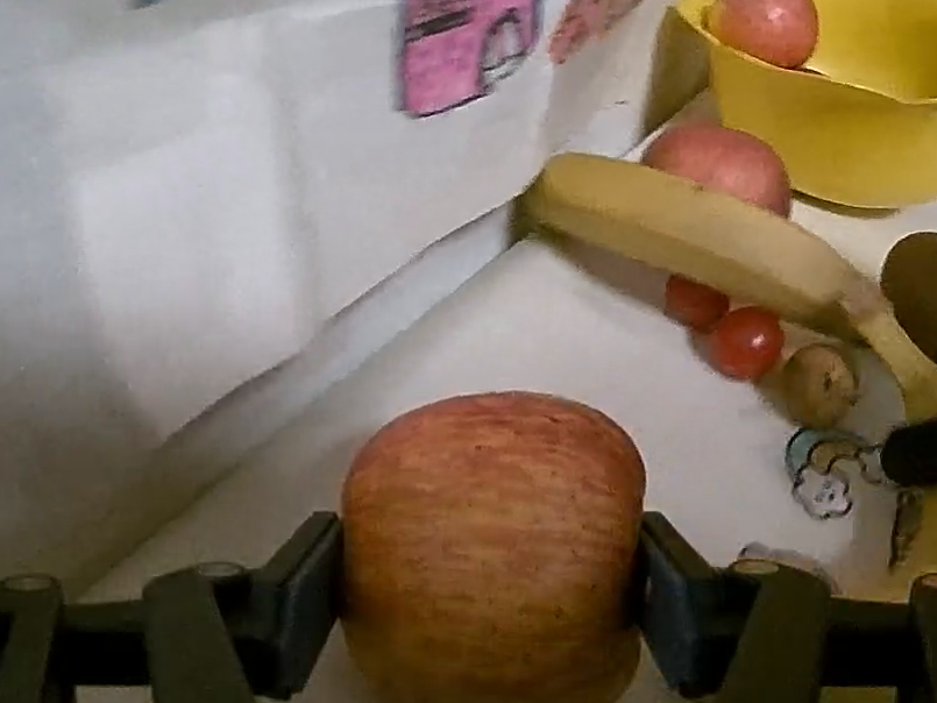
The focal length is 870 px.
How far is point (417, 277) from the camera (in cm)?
26.3
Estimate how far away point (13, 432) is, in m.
0.137
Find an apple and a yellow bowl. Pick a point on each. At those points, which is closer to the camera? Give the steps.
Apple: at (492, 510), depth ≈ 12.5 cm
Yellow bowl: at (894, 111), depth ≈ 37.5 cm
Comparison: 12.5 < 37.5
Answer: apple
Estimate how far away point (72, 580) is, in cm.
16.4
